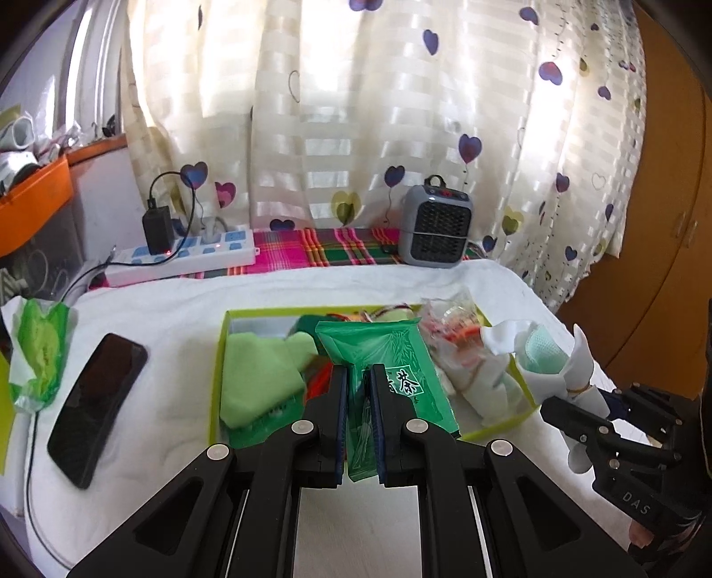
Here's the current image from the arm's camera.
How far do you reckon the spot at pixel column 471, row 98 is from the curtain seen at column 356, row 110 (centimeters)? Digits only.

23.6

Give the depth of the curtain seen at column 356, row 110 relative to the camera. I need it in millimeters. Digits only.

379

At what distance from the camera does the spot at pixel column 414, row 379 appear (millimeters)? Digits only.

133

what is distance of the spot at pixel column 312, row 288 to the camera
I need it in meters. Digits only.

0.344

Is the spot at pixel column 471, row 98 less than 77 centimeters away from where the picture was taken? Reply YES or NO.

YES.

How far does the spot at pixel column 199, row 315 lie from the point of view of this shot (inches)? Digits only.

10.8

